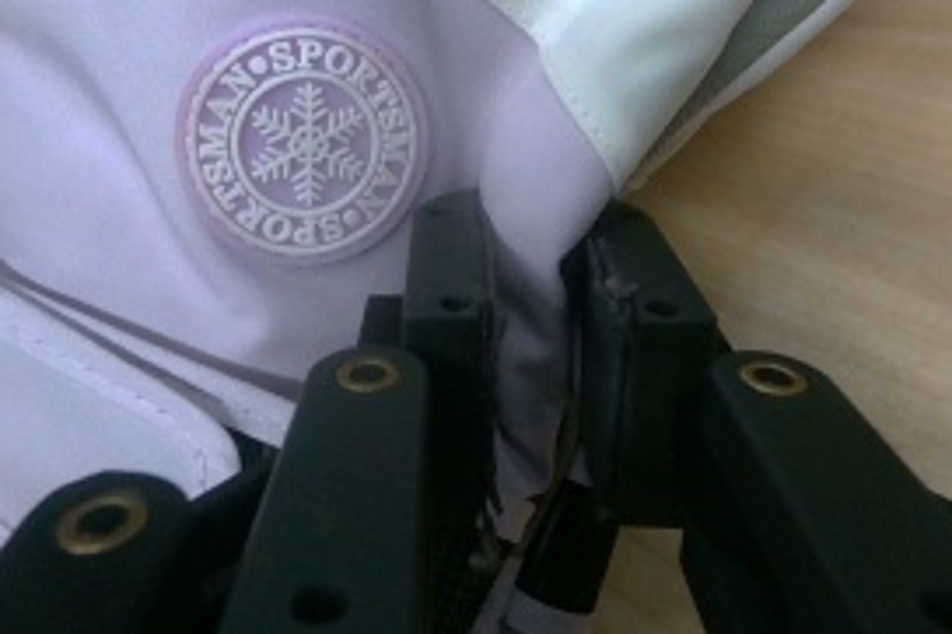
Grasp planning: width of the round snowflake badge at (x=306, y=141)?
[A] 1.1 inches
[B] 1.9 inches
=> [A]
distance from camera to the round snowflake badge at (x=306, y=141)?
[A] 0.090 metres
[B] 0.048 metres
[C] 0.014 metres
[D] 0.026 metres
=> [A]
